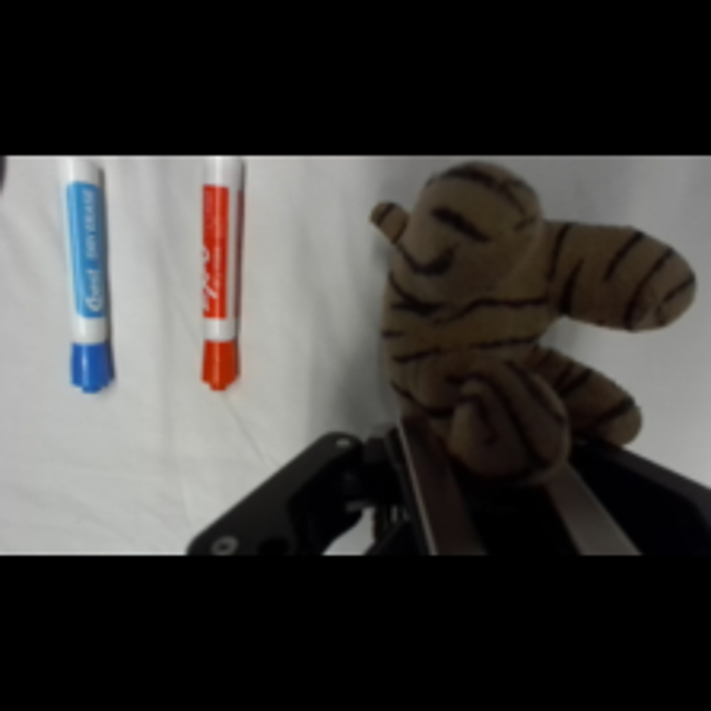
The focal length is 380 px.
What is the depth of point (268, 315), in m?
0.212
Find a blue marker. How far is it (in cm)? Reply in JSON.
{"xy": [87, 271], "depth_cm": 20.2}
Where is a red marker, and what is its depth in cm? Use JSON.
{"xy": [220, 271], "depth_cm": 19.5}
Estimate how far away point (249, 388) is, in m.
0.223
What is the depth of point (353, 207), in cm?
19.7
